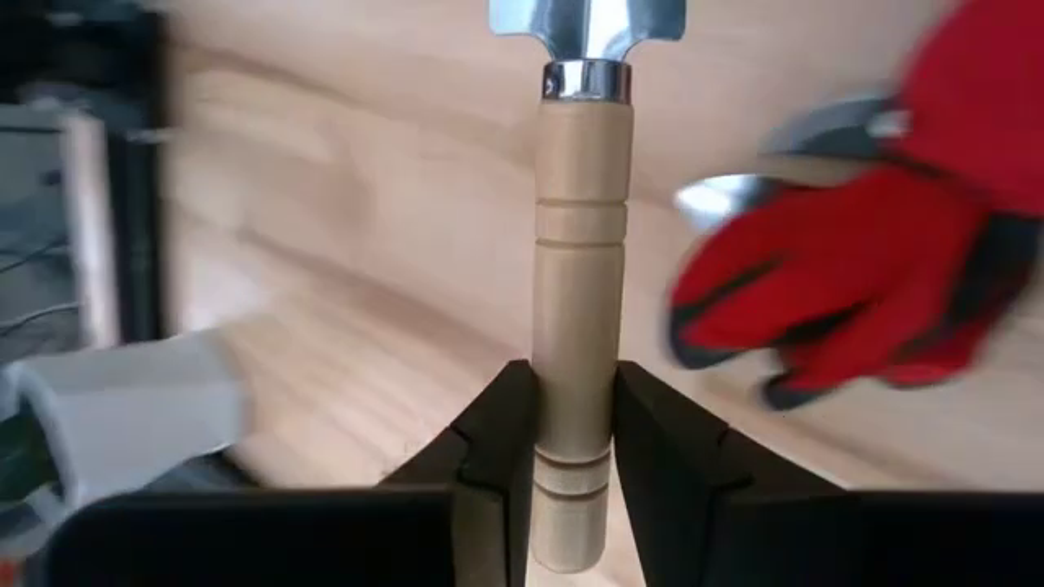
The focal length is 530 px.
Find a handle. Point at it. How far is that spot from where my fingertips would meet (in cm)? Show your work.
Where the fingertips would meet: at (575, 390), depth ≈ 11.0 cm
Handle: at (584, 127), depth ≈ 8.6 cm
Ahead = object depth - fingertip depth = 8.6 - 11.0 = -2.4 cm
Right of the fingertips ≈ -0.1 cm
Down from the fingertips ≈ -4.7 cm
Distance = √(ahead² + right² + down²) = √((-2.4)² + (-0.1)² + (-4.7)²) = 5.3 cm
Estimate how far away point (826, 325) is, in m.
0.174
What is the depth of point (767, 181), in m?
0.235
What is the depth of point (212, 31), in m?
0.416
